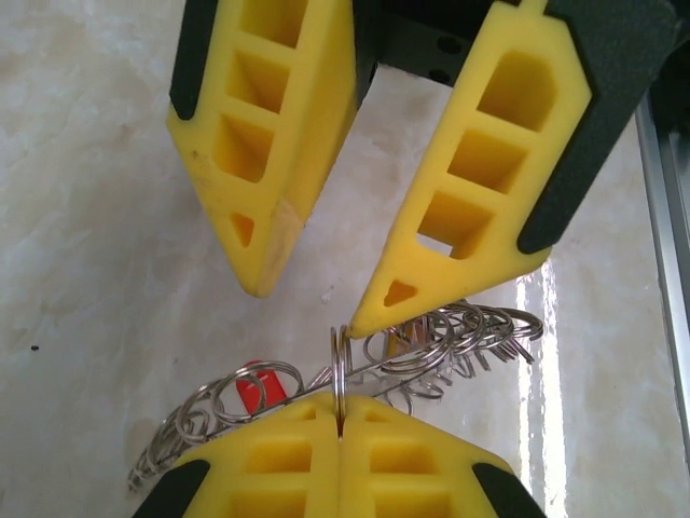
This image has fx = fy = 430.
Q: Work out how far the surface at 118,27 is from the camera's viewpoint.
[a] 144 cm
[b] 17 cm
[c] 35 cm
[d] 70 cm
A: c
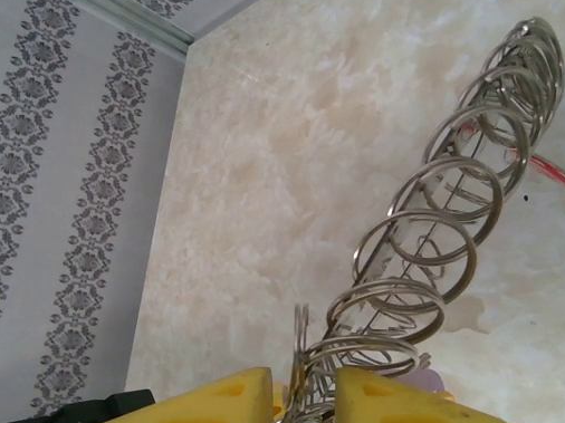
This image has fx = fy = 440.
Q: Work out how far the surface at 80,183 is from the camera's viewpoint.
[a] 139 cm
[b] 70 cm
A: b
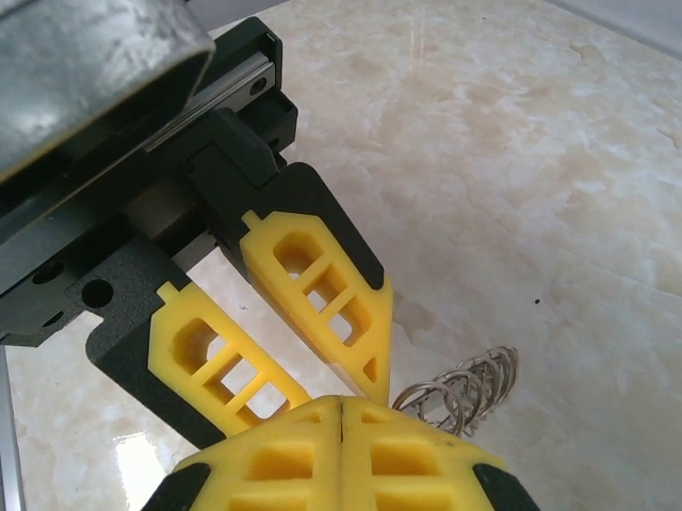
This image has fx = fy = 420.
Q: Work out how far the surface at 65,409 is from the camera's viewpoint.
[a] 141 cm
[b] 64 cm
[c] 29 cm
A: c
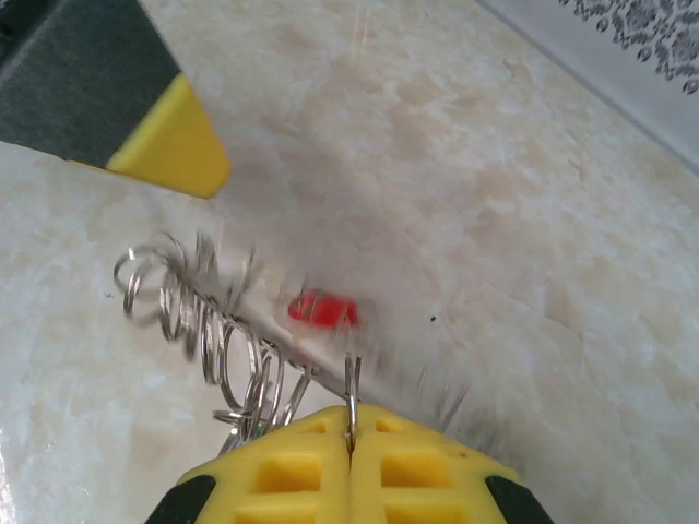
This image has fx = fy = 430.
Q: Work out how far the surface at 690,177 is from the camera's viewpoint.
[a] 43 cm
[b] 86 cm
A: a
